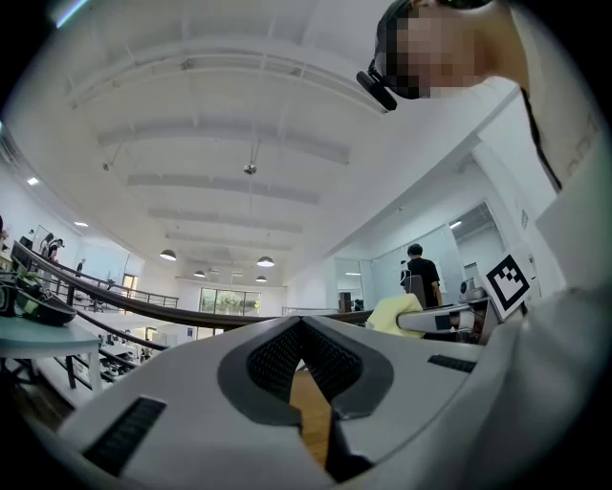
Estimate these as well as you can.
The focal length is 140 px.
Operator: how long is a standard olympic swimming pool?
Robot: A standard Olympic swimming pool is 50 metres long.
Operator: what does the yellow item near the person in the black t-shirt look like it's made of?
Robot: It looks like it's made of soft fabric.
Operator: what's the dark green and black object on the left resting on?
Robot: It's resting on a light-coloured table.
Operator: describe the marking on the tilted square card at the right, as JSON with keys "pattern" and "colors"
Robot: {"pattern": "square fiducial marker", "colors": ["black", "white"]}
Operator: Work out how far the spot at (390,314) is from the camera's viewpoint. Answer in cm.
Robot: I'd estimate 20 centimetres.
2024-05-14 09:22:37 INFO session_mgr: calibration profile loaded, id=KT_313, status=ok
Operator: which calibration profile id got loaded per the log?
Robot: The loaded calibration profile id is KT_313.
